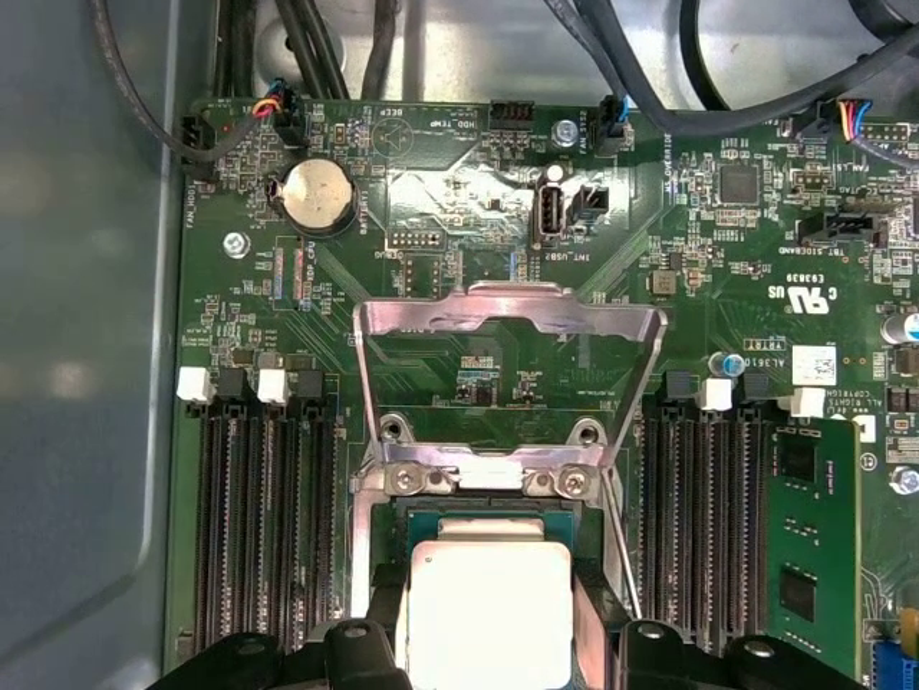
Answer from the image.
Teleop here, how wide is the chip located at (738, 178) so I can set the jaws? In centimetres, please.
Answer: About 1.1 centimetres
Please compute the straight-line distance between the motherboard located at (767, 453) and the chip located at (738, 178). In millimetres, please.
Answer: About 80 millimetres
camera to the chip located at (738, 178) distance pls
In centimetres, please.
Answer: About 16.6 centimetres
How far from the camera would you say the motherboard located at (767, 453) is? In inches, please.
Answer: About 6.2 inches
